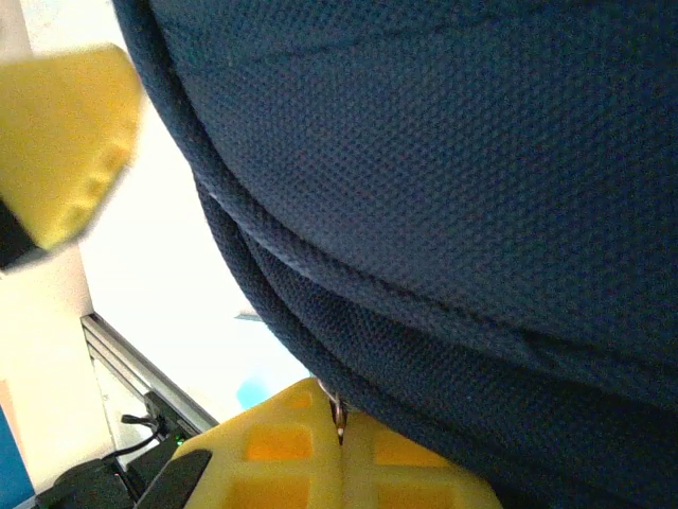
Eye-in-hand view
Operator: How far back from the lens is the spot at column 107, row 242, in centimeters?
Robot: Close to 47.5 cm.
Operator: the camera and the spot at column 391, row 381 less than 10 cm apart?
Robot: Yes.
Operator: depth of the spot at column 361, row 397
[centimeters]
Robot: Its depth is about 6.6 cm.
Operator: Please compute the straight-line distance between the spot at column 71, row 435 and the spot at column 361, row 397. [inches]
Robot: Somewhere around 32.0 in.
